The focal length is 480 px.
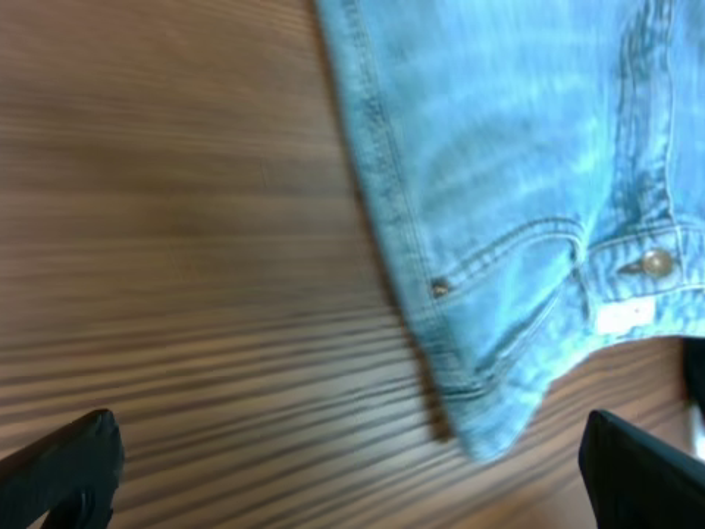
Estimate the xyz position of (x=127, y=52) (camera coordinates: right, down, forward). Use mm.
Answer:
(-63, -59, 132)

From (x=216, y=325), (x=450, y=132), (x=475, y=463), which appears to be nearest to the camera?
(x=216, y=325)

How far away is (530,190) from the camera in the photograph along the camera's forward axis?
0.739 feet

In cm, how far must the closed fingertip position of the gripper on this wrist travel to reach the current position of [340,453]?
10.9

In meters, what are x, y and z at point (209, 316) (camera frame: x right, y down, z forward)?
(-0.047, 0.017, 0.156)

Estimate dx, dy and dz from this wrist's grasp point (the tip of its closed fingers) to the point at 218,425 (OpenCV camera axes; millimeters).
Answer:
(-45, 21, 67)

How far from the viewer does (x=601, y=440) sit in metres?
0.087

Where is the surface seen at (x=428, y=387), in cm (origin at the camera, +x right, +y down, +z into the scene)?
(3.5, 5.7, 22.2)

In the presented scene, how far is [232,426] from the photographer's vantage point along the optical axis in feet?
0.542

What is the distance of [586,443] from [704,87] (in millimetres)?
297

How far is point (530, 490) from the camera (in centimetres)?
28.8

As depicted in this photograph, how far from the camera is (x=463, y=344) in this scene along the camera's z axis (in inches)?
8.18

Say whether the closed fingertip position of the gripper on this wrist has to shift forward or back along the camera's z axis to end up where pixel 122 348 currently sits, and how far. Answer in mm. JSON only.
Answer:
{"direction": "forward", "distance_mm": 46}

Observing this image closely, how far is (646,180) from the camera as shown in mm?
282

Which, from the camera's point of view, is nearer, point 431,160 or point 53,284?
point 53,284

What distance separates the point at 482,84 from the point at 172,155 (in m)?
0.139

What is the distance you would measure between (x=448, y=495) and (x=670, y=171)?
23.1 centimetres

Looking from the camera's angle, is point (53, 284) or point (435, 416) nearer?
point (53, 284)

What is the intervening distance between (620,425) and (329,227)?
119 mm

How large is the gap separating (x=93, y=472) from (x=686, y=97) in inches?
13.72

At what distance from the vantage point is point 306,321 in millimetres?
178

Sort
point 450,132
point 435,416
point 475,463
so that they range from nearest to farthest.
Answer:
point 450,132 < point 435,416 < point 475,463

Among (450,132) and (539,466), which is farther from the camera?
(539,466)

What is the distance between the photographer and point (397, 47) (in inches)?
7.27

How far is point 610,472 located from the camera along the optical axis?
0.084 m

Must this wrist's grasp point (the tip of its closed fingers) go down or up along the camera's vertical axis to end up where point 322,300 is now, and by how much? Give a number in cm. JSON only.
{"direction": "up", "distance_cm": 2.0}

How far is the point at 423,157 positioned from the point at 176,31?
0.104 m
